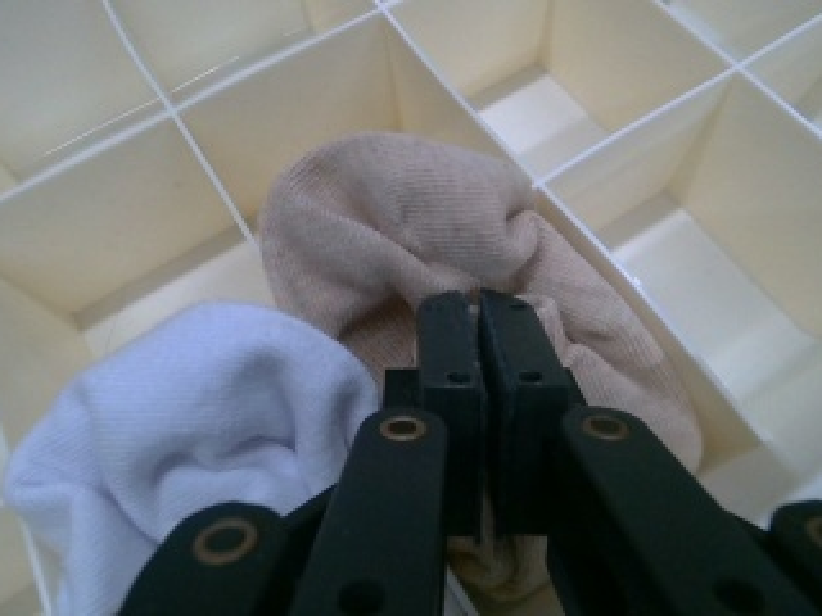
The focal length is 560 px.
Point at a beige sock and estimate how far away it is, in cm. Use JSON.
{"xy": [399, 219], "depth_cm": 10.0}
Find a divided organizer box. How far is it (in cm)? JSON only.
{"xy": [725, 132], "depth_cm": 13.8}
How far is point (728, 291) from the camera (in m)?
0.154
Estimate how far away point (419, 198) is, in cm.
10.0
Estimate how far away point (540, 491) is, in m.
0.073
